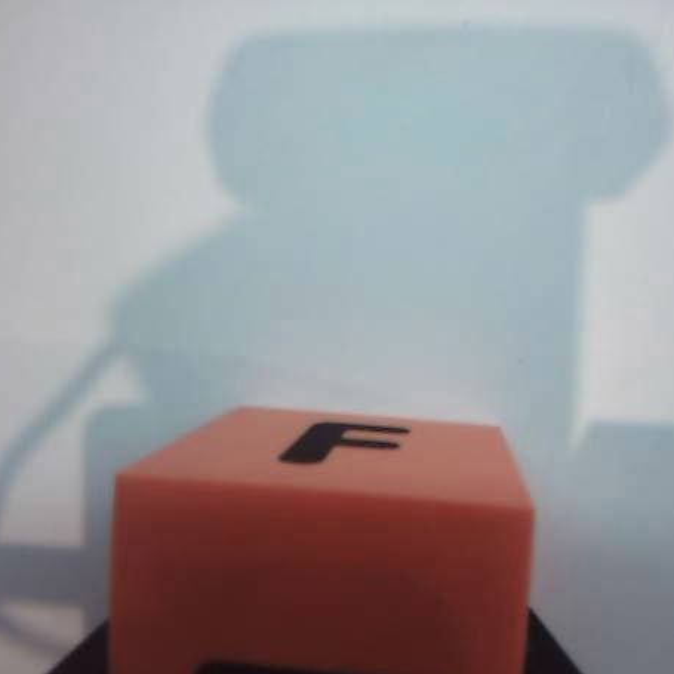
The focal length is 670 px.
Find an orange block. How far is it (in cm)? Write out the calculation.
Position in the image: (353, 547)
Edge pixels: (113, 559), (529, 559)
Size in pixels = 529 - 113 = 416 px
Actual size ≈ 4.9 cm
Distance = focal length * actual size / size in pixels = 670 * 4.9 / 416 = 7.9 cm
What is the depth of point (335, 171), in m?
0.128
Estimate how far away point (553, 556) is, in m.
0.132
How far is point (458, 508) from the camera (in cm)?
7.8
